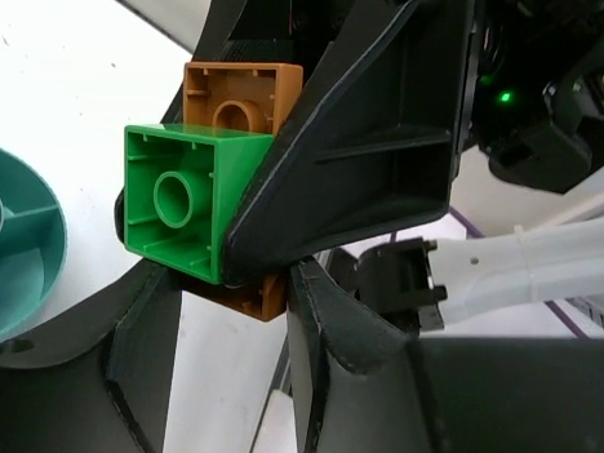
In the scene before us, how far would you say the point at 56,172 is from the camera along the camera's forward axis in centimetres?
45.9

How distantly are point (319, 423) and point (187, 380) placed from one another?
39.3 cm

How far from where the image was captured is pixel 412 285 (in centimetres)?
44.8

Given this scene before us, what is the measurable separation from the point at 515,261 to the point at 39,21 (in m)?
0.542

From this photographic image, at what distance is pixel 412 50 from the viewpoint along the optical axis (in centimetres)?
14.0

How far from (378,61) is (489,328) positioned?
663 mm

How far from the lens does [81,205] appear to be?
45.9 cm

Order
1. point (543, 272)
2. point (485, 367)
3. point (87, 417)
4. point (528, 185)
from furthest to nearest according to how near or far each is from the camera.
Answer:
1. point (543, 272)
2. point (528, 185)
3. point (87, 417)
4. point (485, 367)

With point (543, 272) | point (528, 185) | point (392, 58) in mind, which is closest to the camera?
point (392, 58)

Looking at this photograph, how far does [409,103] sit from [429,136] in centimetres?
1.1

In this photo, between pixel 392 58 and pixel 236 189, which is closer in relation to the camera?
pixel 236 189

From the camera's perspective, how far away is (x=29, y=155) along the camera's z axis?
0.449 metres

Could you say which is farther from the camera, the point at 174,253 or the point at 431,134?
the point at 431,134

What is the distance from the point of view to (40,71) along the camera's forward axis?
1.634 feet

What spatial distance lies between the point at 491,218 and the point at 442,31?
27.52 inches

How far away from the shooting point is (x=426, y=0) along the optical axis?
0.126m

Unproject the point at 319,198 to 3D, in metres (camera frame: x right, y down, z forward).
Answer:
(0.004, -0.007, 0.127)

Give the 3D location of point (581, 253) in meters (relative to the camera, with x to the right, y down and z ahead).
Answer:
(0.219, 0.021, 0.421)

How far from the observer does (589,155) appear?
0.843 feet

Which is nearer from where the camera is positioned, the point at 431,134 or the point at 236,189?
the point at 236,189

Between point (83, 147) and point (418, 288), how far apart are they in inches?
13.63

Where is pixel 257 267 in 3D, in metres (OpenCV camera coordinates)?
(-0.010, 0.009, 0.117)

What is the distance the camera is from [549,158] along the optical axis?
0.812ft
